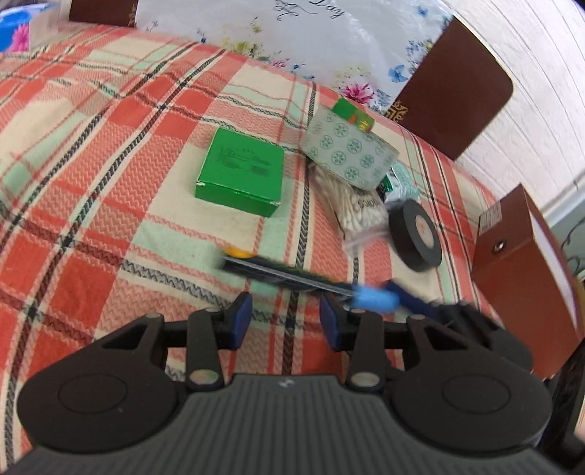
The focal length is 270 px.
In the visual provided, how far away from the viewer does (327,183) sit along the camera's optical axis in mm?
218

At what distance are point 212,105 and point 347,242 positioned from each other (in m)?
0.180

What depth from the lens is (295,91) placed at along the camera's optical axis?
1.037 ft

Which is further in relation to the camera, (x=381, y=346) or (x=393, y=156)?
(x=393, y=156)

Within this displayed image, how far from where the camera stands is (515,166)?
475 millimetres

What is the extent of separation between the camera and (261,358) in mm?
141

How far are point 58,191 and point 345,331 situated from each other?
0.620ft

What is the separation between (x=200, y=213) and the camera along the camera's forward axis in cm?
17.4

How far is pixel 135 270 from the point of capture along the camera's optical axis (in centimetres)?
13.5

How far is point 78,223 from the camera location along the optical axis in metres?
0.132

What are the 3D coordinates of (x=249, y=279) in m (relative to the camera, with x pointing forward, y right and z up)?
(0.163, -0.021, -0.026)

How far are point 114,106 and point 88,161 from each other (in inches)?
2.69

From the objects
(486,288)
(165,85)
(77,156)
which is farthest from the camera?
(486,288)

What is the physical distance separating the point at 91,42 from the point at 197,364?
40.9 cm

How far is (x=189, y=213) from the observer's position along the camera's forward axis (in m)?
0.171

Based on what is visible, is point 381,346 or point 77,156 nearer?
point 381,346

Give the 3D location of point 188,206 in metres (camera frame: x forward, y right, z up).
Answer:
(0.173, -0.064, 0.020)

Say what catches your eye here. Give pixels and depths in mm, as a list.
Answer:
- black tape roll (415, 234): 228 mm
- plaid tabletop (91, 154): 158 mm
